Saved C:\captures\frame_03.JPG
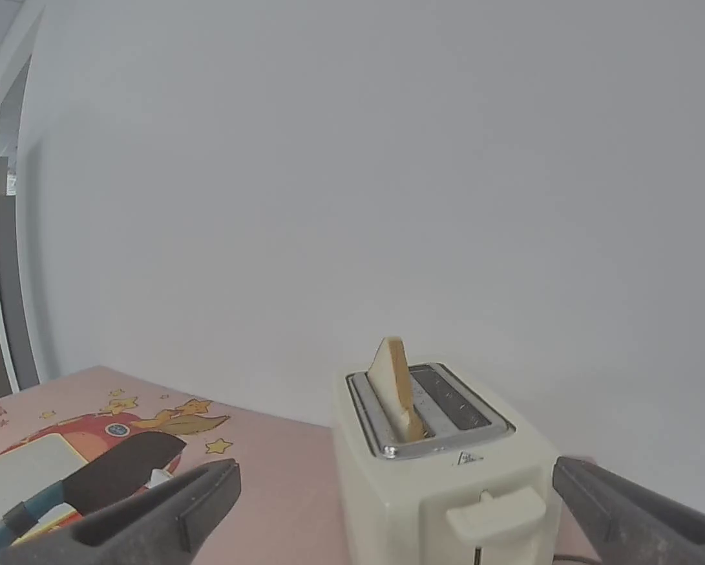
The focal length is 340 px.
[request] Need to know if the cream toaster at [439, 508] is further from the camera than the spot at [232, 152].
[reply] no
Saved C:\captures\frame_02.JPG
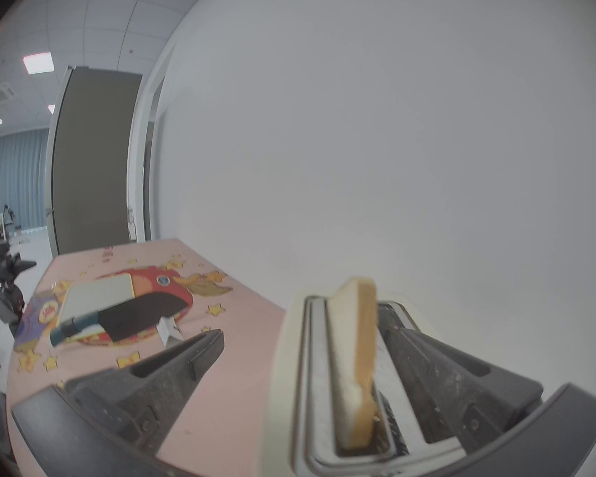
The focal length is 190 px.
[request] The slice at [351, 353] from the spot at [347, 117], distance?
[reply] 31.2 cm
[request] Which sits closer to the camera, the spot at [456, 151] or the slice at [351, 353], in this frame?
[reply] the slice at [351, 353]
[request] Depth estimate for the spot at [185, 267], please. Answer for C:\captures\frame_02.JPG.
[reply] 54.8 cm
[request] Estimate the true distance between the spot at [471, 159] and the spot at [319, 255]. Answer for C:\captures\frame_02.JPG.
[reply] 26.9 cm
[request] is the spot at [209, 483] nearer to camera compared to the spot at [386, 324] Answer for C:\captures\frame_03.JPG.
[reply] yes
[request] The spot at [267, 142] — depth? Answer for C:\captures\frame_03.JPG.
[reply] 50.0 cm
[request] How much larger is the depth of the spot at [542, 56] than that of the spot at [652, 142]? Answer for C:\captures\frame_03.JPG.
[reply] 4.6 cm
